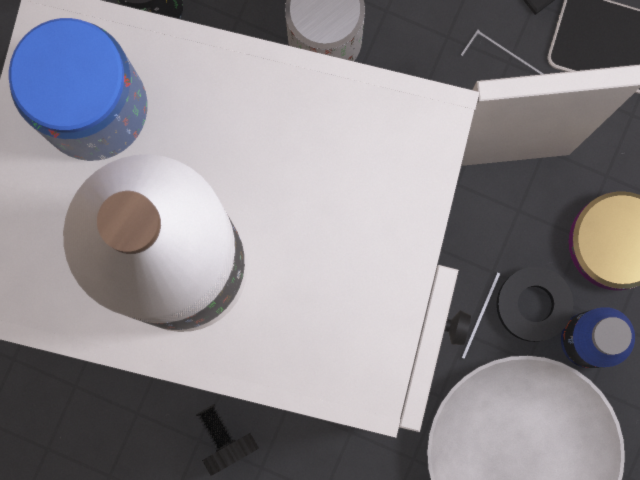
How much distance lies between the bottle at (598, 338) and the spot at (497, 161), point to point? Answer in a sentence. I'd say 0.21 metres.
Report the depth value at the bottle at (598, 338). Answer in a sentence. It's roughly 1.34 metres from the lens.
If I'm looking through this camera, how far away is the hex key at (500, 47)? Tell me briefly. Maybe 1.48 metres.
Between the spot at (436, 451) and the hex key at (500, 47), how far is it? Tell me briefly. ~0.36 metres
What's the z-distance of the spot at (436, 451) from the camera? Answer in a sentence. It's 1.42 metres away.
Checking: how far is the spot at (562, 10) from my camera right now? Answer in a sentence. The spot at (562, 10) sits about 1.48 metres away.
Estimate the distance from the camera to the spot at (557, 309). Answer in a sentence. I'd say 1.44 metres.
